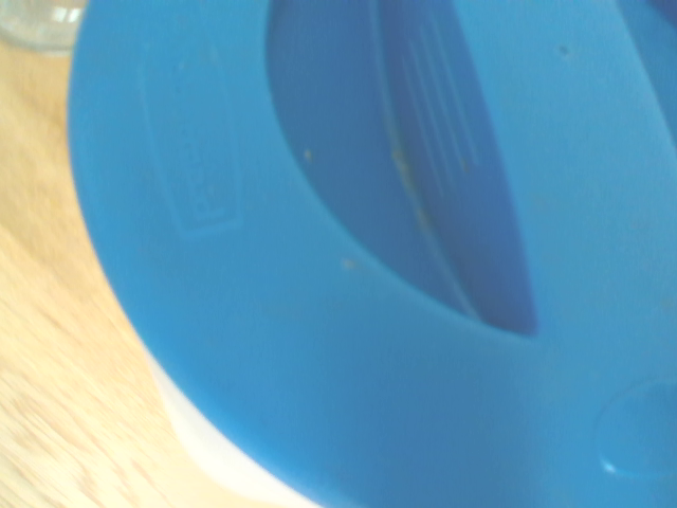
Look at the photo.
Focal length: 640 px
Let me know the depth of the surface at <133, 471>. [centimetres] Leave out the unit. 46.6
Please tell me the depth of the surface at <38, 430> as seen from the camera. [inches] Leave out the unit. 17.2
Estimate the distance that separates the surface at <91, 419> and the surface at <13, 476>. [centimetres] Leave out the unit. 6.3
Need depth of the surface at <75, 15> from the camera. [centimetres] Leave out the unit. 37.1
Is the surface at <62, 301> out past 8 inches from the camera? yes
